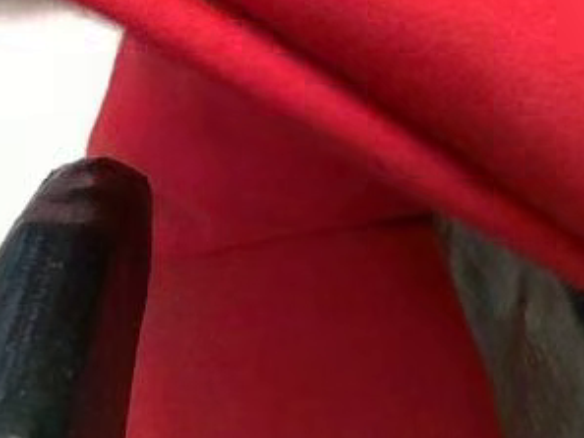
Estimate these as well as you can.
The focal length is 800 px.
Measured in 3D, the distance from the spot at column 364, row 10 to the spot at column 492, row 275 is 39 millimetres.
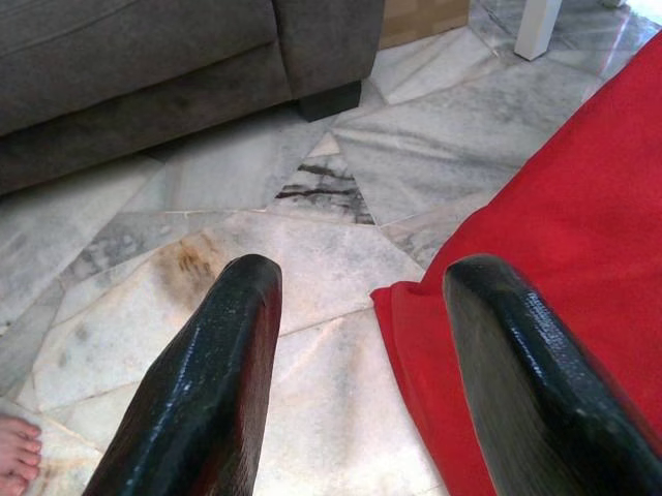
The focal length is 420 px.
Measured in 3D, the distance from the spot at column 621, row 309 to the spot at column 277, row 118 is 753 millimetres.
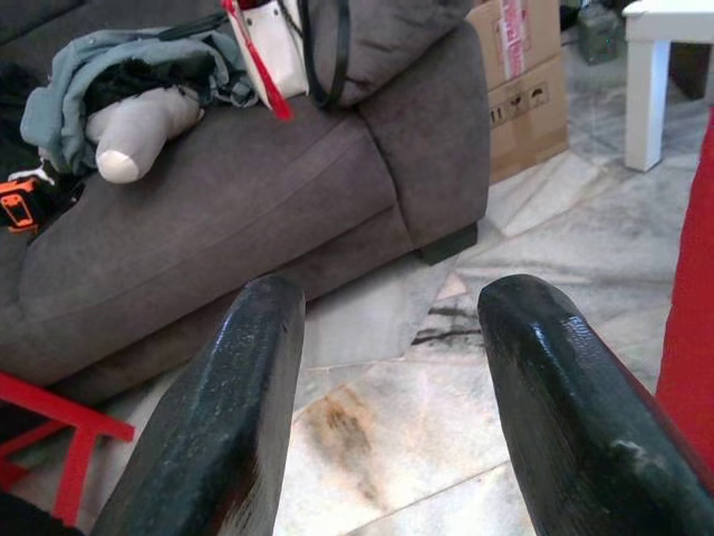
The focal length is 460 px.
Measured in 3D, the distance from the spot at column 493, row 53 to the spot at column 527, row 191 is 312 millimetres.
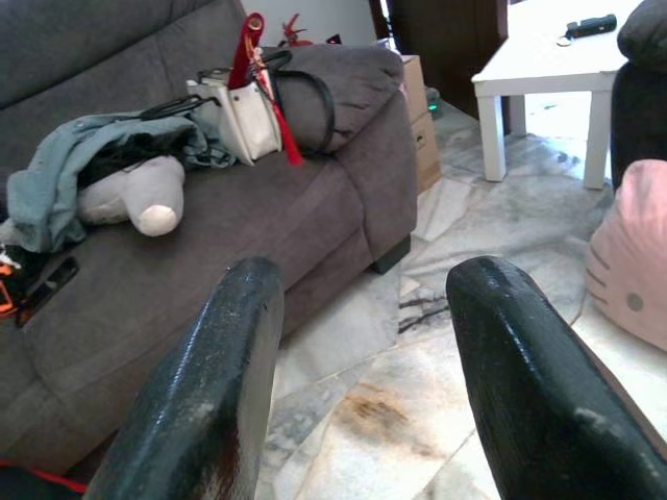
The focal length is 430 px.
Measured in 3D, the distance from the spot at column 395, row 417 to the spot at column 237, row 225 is 495 millimetres.
